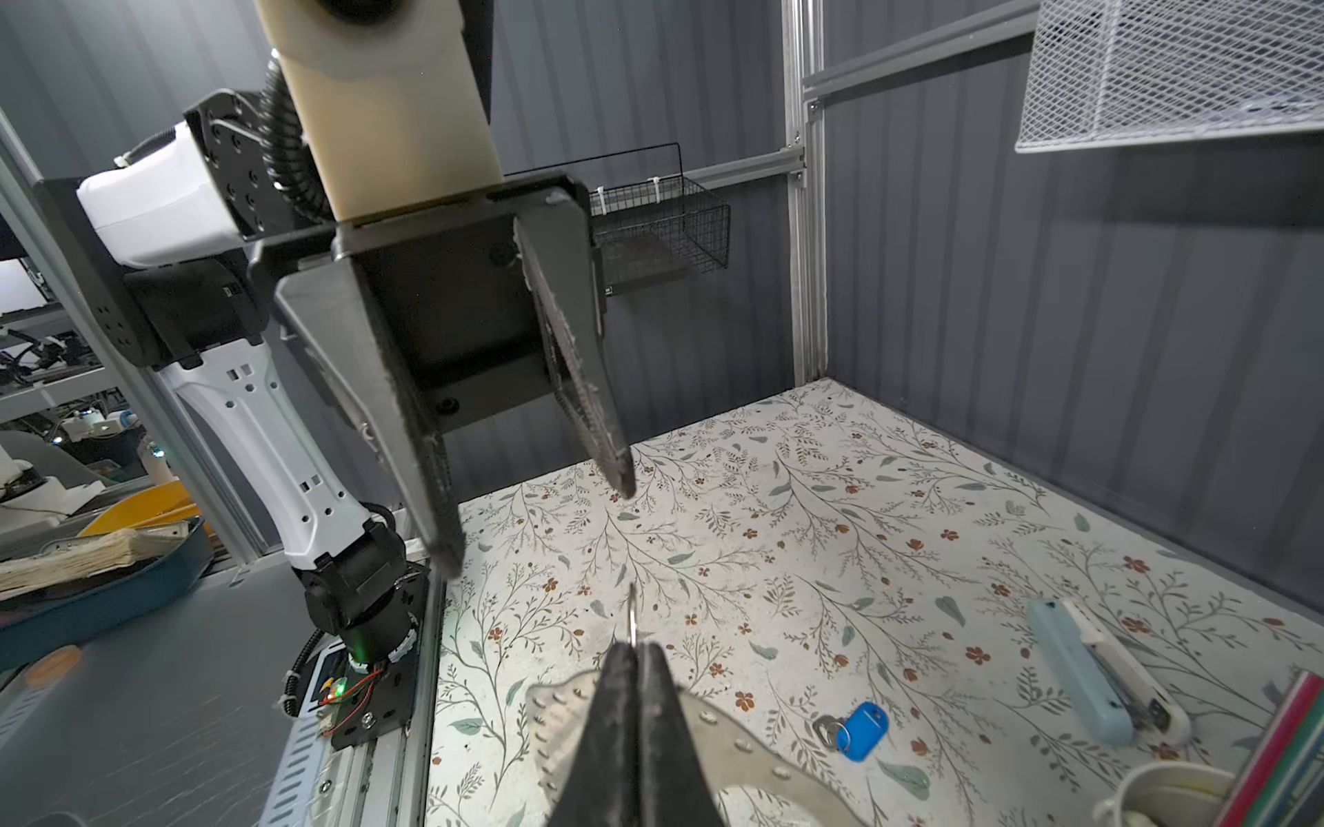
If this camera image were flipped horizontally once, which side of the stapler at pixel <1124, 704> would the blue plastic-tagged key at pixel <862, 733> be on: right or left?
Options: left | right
right

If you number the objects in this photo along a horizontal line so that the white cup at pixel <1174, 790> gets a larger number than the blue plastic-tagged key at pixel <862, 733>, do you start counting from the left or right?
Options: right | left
left

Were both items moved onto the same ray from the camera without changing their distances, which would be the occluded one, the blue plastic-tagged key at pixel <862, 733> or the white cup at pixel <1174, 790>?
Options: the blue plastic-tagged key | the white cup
the blue plastic-tagged key

